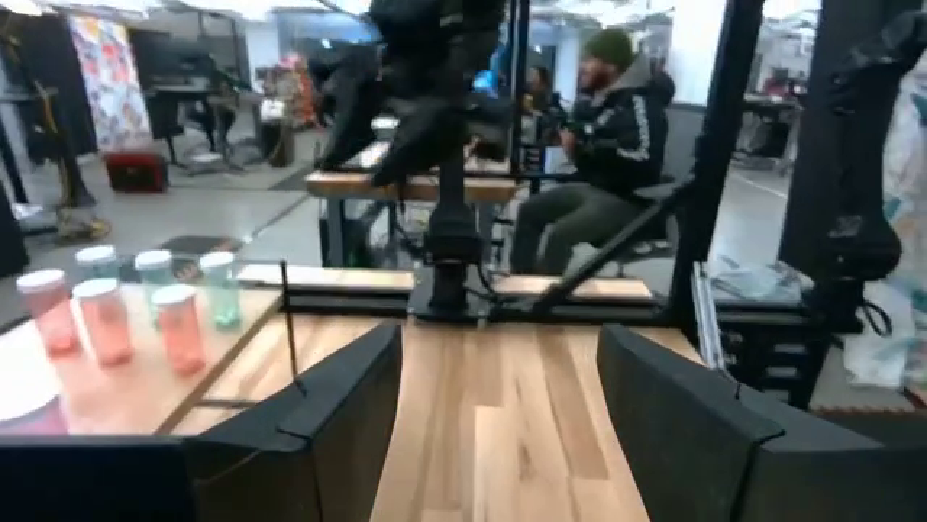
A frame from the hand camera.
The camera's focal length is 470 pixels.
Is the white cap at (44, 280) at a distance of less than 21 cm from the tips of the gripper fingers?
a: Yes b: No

b

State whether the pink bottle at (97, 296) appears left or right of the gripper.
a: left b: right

a

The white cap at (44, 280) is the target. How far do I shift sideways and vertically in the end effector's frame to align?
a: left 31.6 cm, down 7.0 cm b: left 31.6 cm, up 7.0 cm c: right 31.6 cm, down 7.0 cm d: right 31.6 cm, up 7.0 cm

a

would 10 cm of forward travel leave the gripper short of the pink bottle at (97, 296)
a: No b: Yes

b

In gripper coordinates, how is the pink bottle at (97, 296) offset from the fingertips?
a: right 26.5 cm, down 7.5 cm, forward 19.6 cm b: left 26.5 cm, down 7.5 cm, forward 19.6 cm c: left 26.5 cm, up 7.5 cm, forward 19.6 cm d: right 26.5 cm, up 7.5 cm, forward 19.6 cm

b

